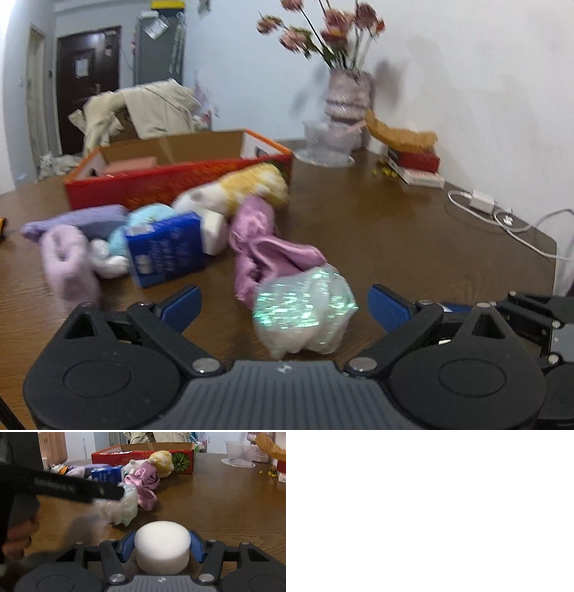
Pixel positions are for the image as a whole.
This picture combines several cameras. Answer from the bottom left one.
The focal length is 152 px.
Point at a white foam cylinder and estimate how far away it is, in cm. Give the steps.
Pixel: (162, 549)
Edges: (134, 548), (190, 548)
Size in the image = 190 - 134 = 56 px
Physical size ≈ 4.4 cm
Distance = focal length × physical size / size in the image = 152 × 4.4 / 56 = 11.9 cm
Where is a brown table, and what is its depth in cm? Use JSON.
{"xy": [233, 506], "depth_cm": 25.6}
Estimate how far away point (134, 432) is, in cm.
121.2
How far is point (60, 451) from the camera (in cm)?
66.0
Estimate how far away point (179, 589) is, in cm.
5.0
